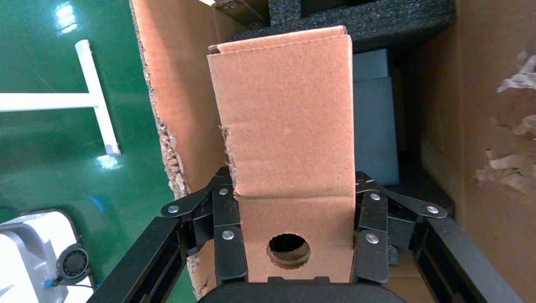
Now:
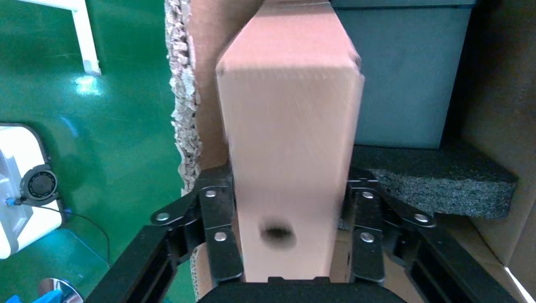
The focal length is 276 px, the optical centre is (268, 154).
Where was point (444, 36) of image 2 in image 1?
[376, 100]
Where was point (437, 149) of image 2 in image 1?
[398, 185]
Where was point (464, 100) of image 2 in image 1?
[414, 139]
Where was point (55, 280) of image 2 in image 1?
out of view
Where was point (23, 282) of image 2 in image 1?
out of view
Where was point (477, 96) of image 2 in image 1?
[421, 137]
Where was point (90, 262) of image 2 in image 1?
out of view
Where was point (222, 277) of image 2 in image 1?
on the gripper
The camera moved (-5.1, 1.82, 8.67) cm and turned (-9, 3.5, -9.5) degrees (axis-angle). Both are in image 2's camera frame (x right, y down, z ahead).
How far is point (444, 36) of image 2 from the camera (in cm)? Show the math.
Match in image 1: (376, 100)
Lens distortion: small
Corrected for the turn = (376, 100) rotated by (9, -3.5, 9.5) degrees = (372, 73)
Disparity in x = 372 − 444 = -72 px
Pixels from centre = 372 − 268 = 104 px
Depth = (focal length × move right − pixels from centre × move ahead) ÷ disparity = (276 × (-5.1) − 104 × 8.67) ÷ (-72) = (-1407.6 − 901.68) ÷ (-72) = -2309.28 ÷ (-72) = 32.1 cm
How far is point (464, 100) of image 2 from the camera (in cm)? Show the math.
Match in image 1: (414, 139)
Lens distortion: small
Corrected for the turn = (414, 139) rotated by (9, -3.5, 9.5) degrees = (399, 119)
Disparity in x = 399 − 464 = -65 px
Pixels from centre = 399 − 268 = 131 px
Depth = (focal length × move right − pixels from centre × move ahead) ÷ disparity = (276 × (-5.1) − 131 × 8.67) ÷ (-65) = (-1407.6 − 1135.77) ÷ (-65) = -2543.37 ÷ (-65) = 39.1 cm
